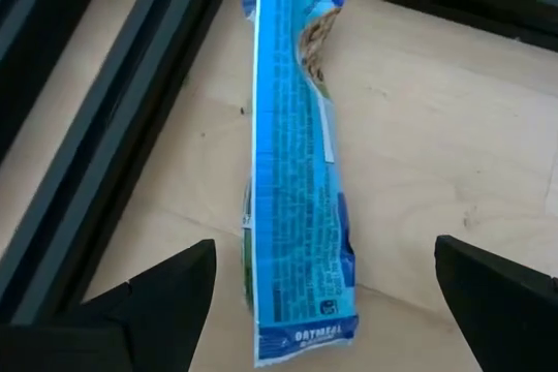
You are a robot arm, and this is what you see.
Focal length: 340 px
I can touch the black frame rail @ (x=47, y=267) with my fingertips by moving 89 millimeters to the left, 4 millimeters down and 5 millimeters back.
